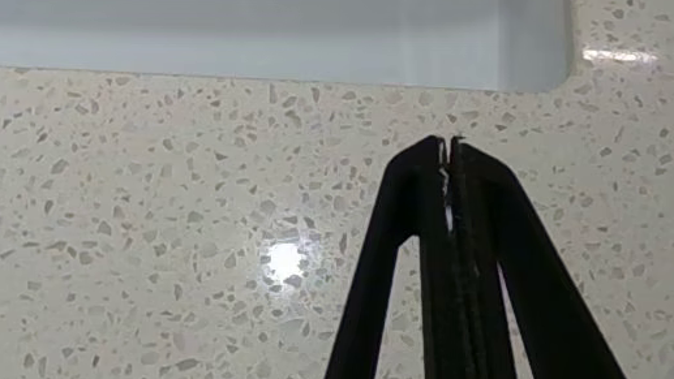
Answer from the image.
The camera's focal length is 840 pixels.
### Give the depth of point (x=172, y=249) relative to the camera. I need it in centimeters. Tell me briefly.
The distance between the lens and point (x=172, y=249) is 24.5 cm.

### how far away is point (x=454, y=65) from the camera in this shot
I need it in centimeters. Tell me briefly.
From where the picture was taken, point (x=454, y=65) is about 41.2 cm away.

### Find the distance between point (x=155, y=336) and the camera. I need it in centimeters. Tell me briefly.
The camera is separated from point (x=155, y=336) by 23.2 cm.

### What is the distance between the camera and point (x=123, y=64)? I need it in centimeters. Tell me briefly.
Point (x=123, y=64) appears at a camera distance of 44.9 cm.

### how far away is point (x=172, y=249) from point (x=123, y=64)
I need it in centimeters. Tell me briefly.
The estimated distance from point (x=172, y=249) to point (x=123, y=64) is 23.0 cm.

